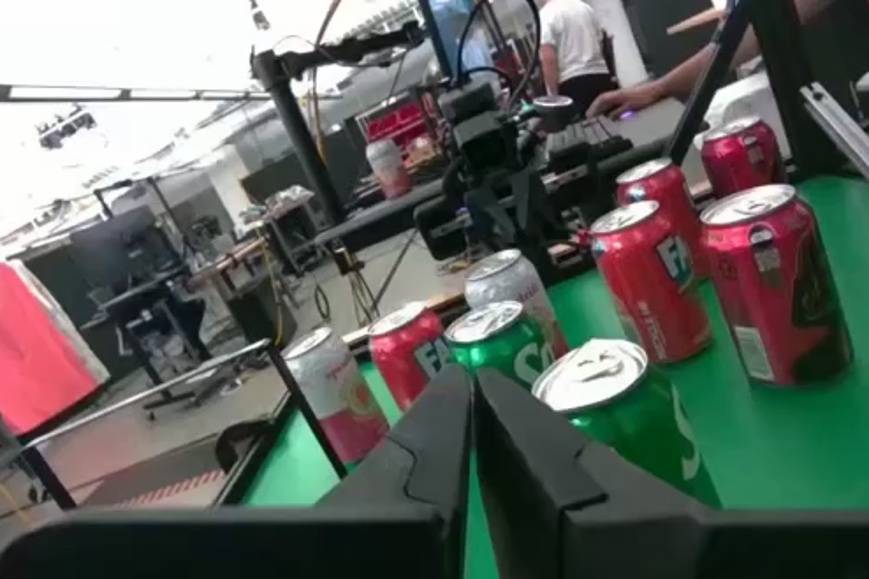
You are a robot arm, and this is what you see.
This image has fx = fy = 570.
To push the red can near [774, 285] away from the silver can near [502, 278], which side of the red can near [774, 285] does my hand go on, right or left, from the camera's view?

left

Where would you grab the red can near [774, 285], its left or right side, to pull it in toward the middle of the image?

left

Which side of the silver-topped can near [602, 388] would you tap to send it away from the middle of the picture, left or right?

left

